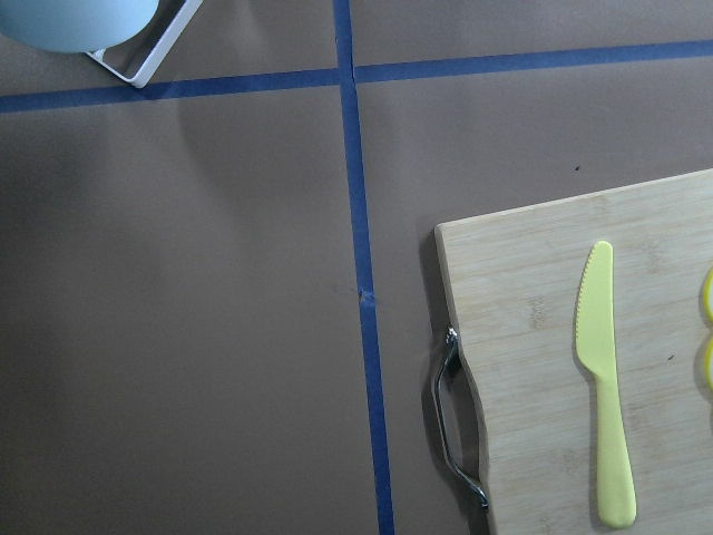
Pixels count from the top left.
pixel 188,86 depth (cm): 31
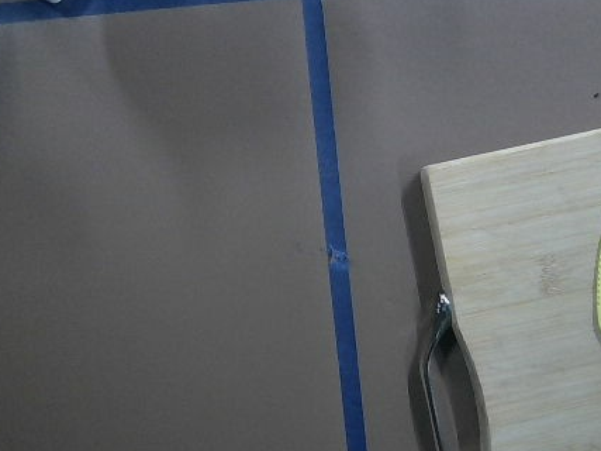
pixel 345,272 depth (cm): 32
